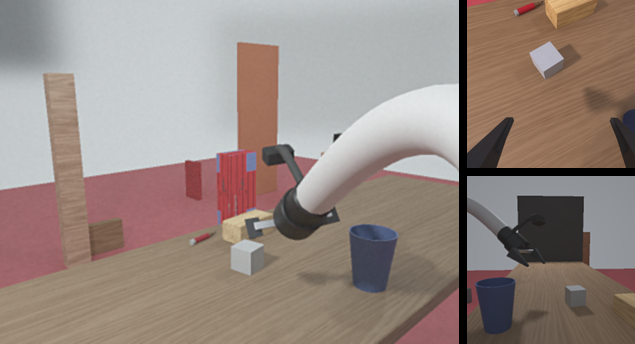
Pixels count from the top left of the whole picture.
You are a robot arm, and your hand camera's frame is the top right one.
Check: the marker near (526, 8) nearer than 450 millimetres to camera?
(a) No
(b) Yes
b
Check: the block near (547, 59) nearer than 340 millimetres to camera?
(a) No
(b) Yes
b
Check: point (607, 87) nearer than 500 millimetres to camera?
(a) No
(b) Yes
b
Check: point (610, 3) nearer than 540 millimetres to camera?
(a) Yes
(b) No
a
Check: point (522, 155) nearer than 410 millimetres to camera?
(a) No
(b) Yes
b
